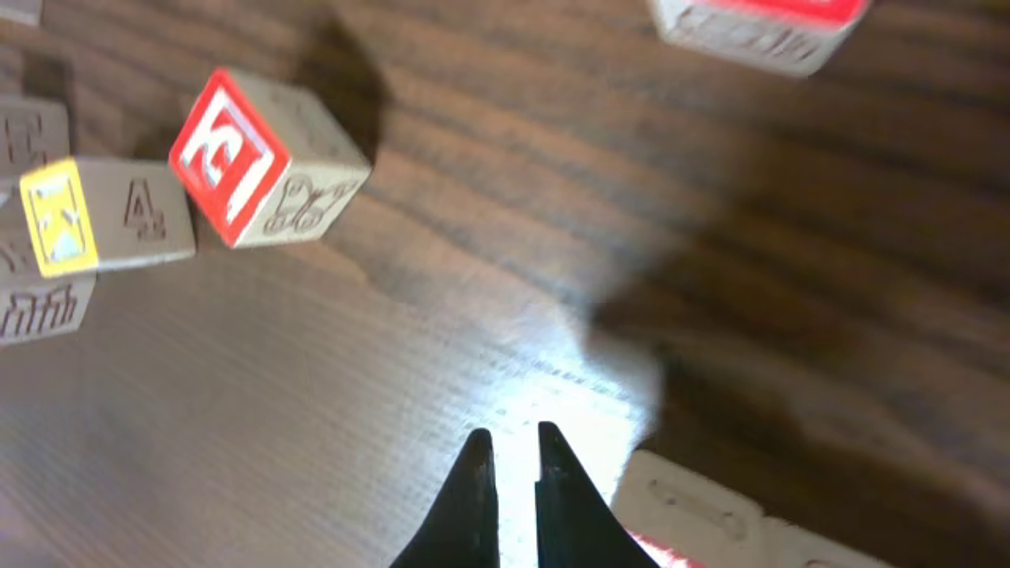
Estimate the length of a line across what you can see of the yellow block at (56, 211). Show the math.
True size ≈ 3.0 cm
Edge pixels: (46, 167), (70, 272)
Apparent size = sqrt((70 - 46)^2 + (272 - 167)^2) = 108 px
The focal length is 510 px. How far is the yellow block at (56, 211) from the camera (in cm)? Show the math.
Distance = focal length * true size / apparent size = 510 * 3.0 / 108 = 14.2 cm
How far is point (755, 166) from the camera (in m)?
0.101
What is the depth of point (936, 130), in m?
0.089
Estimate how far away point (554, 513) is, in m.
0.065
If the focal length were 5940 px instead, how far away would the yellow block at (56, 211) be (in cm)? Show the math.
Distance = focal length * true size / apparent size = 5940 * 3.0 / 108 = 165.0 cm
